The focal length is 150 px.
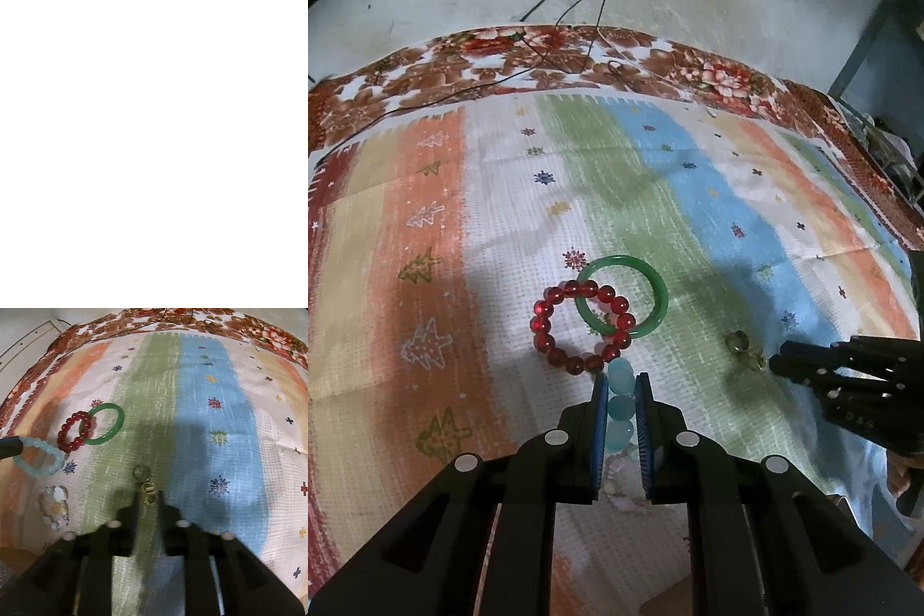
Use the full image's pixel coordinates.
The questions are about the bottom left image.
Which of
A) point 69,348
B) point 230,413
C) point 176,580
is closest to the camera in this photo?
point 176,580

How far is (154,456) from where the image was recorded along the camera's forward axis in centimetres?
16.6

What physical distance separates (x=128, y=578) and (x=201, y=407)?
22.6 centimetres

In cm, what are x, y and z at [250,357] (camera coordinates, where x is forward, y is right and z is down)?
(24.7, 26.4, -28.0)

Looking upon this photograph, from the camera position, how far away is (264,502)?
4.84 inches

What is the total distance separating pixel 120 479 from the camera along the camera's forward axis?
16.0cm

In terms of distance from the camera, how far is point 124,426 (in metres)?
0.191

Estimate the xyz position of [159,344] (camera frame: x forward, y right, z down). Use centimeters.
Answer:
(29.7, 1.8, -31.6)

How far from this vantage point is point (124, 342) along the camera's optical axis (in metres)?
0.337

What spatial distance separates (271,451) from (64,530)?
0.924 ft

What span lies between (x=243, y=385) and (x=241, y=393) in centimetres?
2.8

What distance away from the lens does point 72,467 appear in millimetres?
175

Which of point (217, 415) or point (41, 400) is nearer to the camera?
point (217, 415)

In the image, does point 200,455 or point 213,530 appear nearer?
point 213,530

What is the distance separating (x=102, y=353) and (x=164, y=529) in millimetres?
463

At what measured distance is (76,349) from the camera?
406 millimetres

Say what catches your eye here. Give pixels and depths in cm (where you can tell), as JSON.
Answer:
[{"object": "woven striped cloth", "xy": [196, 426], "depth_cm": 17.5}, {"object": "pale blue bead bracelet", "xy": [38, 459]}, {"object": "round metal ring", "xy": [141, 472]}, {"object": "pale mixed-stone bracelet", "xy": [56, 508]}]

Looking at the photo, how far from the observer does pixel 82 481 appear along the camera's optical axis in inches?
6.45
